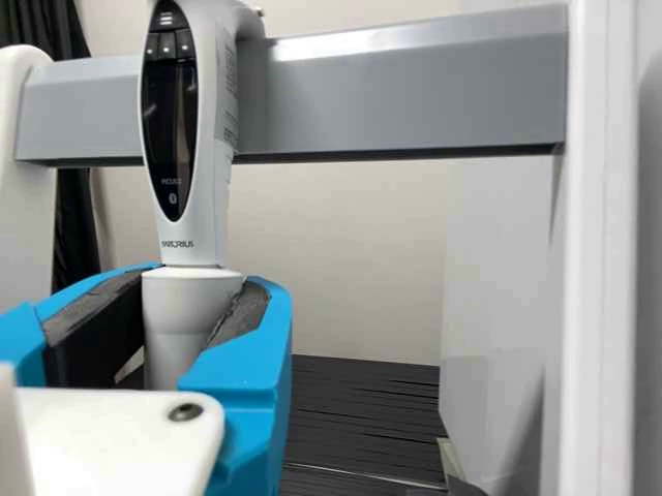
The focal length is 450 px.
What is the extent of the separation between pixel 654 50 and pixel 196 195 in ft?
0.559

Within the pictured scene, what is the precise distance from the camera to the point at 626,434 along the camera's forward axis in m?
0.137

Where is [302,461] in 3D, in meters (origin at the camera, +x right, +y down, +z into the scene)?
(-0.031, 0.236, 0.504)

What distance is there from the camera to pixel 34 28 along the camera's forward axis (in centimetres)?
86.0

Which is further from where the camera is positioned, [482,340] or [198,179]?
[482,340]

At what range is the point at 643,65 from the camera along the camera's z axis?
0.171 meters

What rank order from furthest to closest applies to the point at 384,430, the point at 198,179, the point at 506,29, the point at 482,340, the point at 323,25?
the point at 323,25 → the point at 384,430 → the point at 482,340 → the point at 506,29 → the point at 198,179

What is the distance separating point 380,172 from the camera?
690 millimetres

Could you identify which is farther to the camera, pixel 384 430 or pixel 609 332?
pixel 384 430

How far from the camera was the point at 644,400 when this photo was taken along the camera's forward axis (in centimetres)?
17.3

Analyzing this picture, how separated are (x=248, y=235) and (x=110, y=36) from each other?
0.454 meters

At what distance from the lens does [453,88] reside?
164mm

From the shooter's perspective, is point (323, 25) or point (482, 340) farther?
point (323, 25)

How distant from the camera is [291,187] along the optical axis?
739 mm

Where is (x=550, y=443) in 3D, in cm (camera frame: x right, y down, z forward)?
(7.3, 6.5, 15.2)

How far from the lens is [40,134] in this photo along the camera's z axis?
0.737ft

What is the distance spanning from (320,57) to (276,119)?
2.9 cm

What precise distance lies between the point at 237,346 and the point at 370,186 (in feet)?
2.063

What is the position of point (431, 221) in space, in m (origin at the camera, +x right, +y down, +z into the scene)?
(0.153, -0.041, 0.681)

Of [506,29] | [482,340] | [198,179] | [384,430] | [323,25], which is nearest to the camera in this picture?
[198,179]

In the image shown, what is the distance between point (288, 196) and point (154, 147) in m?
0.630

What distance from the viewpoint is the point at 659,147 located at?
6.48 inches

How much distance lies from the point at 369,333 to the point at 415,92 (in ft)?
2.001
